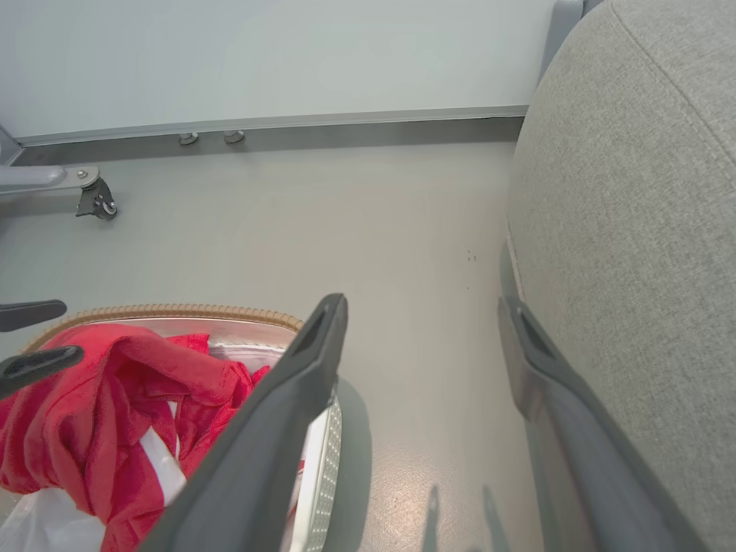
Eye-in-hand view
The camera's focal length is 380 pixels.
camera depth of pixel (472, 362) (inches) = 17.5
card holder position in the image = Not in view
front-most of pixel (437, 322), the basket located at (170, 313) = basket located at (170, 313)
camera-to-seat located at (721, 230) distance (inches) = 5.4
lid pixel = Not found
